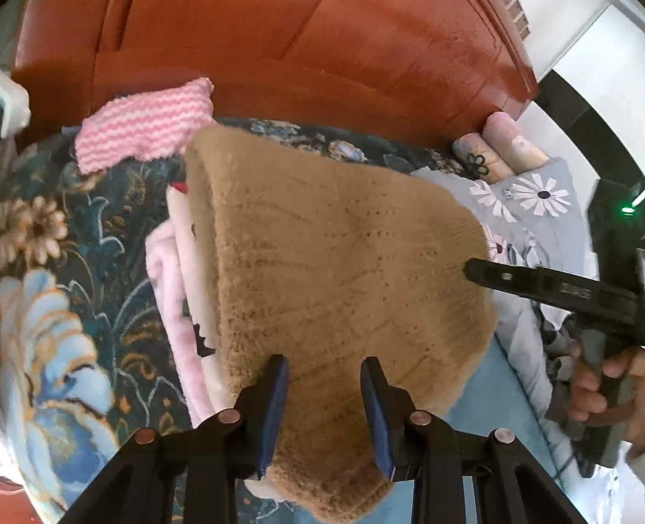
Query: distance camera the pink garment at (178, 296)
Result: 14.6 cm
